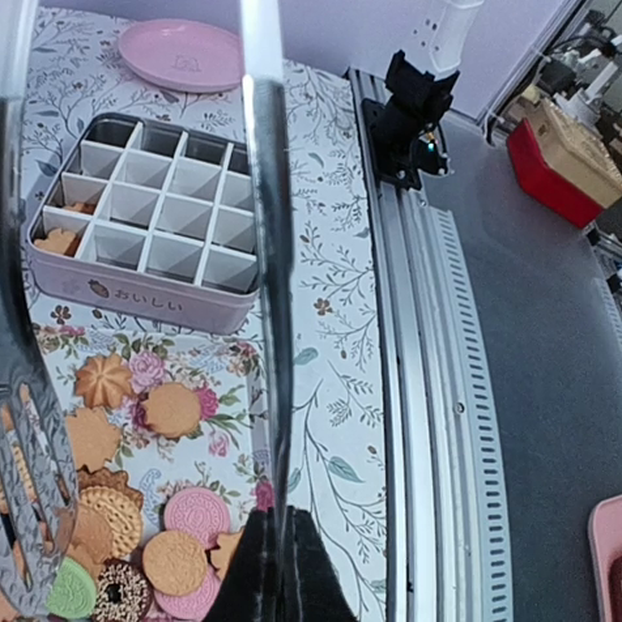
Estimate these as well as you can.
In a re-render with exponential distance fog, which would show stronger contrast, the flower-shaped orange cookie seen at (103, 380) or the green cookie seen at (71, 601)?
Answer:
the green cookie
To push the green cookie seen at (71, 601) off the farther of the photo's left and right edges, which side of it do I poke, left or right?
Answer:
left
What sign is the green cookie seen at (71, 601)'s horizontal offset from centre if rightward counts as positive, negative or positive?
Answer:
negative
If the arm reached for the image centre instead of the flower-shaped orange cookie seen at (103, 380), which way would it be off from the flower-shaped orange cookie seen at (103, 380), left or right?
Answer:
right
